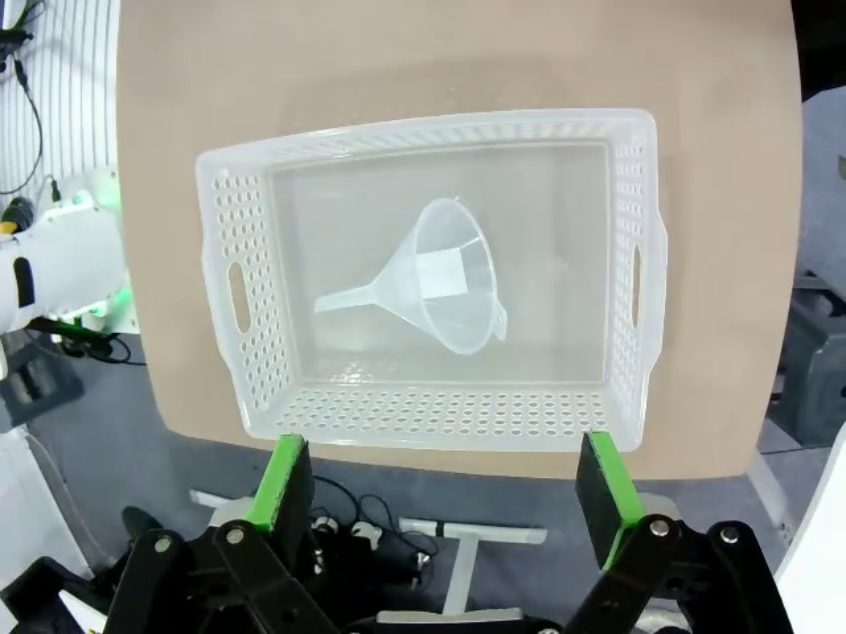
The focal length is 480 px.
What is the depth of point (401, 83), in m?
0.32
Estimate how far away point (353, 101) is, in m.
0.33
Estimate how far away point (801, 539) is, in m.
0.38
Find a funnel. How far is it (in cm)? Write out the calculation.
Location: (436, 283)
Edges: (390, 259), (470, 354)
Size in the image = √((470 − 390)² + (354 − 259)²) = 124 px
True size ≈ 9.4 cm
Distance = focal length × true size / size in the image = 480 × 9.4 / 124 = 36.4 cm
